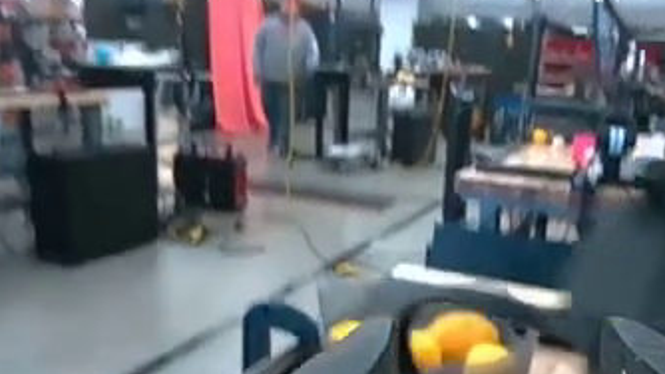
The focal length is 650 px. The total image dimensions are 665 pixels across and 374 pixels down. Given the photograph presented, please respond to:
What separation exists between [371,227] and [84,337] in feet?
6.951

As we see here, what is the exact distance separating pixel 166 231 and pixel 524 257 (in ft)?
9.844

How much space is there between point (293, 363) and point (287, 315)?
5.8 centimetres

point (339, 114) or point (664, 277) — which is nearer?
point (664, 277)

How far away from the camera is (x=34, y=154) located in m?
3.652

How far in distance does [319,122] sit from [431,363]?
5.205 m

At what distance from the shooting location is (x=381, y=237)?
4.235 metres

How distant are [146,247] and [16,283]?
72.3cm

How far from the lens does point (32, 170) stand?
3687mm

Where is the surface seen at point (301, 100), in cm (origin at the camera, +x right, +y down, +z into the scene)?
(-23.3, -72.0, 564.4)

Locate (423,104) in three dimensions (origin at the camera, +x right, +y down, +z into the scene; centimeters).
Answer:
(79.2, -70.9, 559.0)

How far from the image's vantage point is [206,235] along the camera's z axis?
4.209m

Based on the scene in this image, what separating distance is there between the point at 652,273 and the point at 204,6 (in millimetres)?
5355

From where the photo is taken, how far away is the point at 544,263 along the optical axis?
1.545 metres

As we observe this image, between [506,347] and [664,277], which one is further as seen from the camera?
[506,347]

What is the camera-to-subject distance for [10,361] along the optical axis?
101.65 inches

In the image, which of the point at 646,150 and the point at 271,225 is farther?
the point at 271,225

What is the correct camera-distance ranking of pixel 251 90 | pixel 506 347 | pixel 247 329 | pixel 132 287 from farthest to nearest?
1. pixel 251 90
2. pixel 132 287
3. pixel 247 329
4. pixel 506 347

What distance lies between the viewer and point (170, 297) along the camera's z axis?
322.0 cm

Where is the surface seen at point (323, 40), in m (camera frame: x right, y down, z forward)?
(-0.049, -1.213, 5.595)

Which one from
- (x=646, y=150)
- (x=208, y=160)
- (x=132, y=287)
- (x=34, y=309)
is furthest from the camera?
(x=208, y=160)

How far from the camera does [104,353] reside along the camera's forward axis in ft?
8.698

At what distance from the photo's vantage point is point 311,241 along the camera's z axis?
162.25 inches
